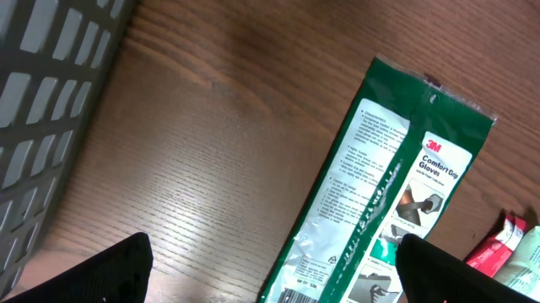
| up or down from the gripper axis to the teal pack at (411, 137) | down |
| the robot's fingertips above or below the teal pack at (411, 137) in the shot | below |
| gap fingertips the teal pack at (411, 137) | 0.212 meters |
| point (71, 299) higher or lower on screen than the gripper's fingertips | lower |
